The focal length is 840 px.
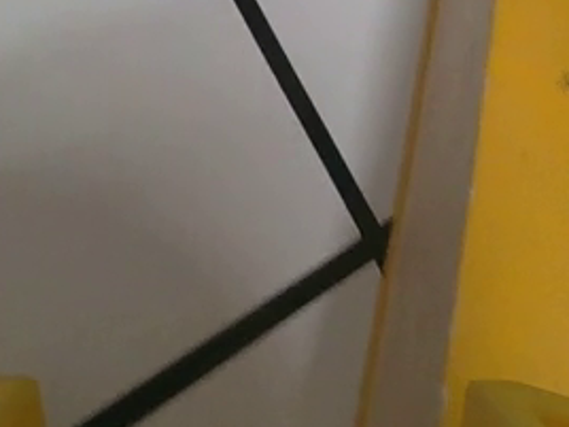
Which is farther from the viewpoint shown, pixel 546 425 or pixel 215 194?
pixel 215 194

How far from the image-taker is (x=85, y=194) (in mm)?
109

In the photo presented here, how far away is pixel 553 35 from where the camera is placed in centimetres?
13.6

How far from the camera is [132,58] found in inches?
4.56

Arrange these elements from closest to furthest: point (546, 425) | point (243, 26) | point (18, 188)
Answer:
point (546, 425) → point (18, 188) → point (243, 26)

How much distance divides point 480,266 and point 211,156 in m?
0.040

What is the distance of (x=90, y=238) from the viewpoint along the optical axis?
0.108m

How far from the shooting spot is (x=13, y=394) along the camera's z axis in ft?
0.285

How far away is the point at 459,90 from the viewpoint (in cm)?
13.1

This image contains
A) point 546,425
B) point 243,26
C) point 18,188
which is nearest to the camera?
point 546,425

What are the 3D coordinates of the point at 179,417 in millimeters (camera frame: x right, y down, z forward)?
(-13, 26, 110)

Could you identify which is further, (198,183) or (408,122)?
(408,122)

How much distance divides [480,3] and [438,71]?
13mm

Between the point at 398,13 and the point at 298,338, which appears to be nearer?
the point at 298,338

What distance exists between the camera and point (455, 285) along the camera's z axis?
116 millimetres

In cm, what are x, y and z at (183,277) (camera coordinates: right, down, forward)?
(-1.4, 0.8, 11.4)

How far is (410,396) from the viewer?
0.379 feet

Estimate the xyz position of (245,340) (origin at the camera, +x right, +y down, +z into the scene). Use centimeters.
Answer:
(-0.5, 1.7, 11.7)

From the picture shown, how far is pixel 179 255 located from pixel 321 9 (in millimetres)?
48

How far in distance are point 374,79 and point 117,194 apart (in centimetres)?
4.9

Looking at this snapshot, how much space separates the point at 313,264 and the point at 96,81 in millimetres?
41

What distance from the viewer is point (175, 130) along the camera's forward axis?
0.384ft

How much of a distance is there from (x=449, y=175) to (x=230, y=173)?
0.032m
